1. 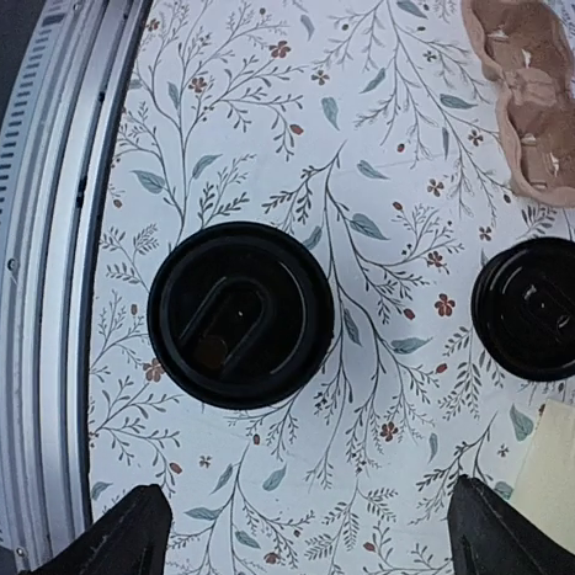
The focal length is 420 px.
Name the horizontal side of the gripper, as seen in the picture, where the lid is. Right.
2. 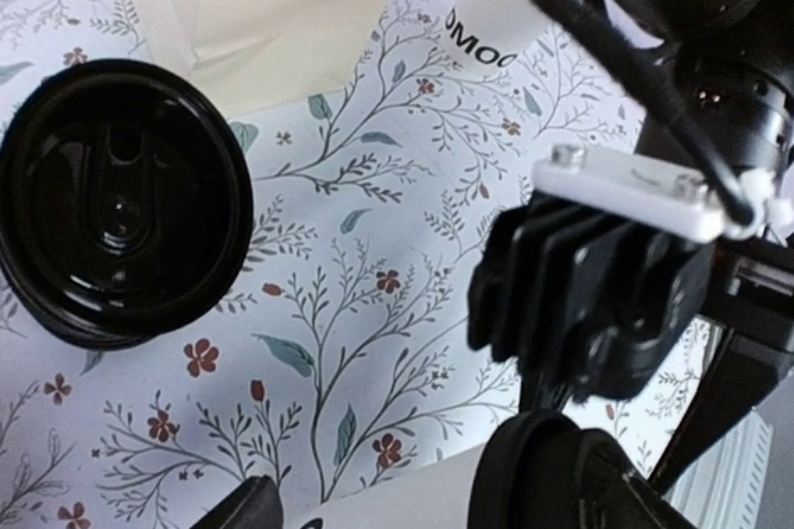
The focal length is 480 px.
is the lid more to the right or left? Left.
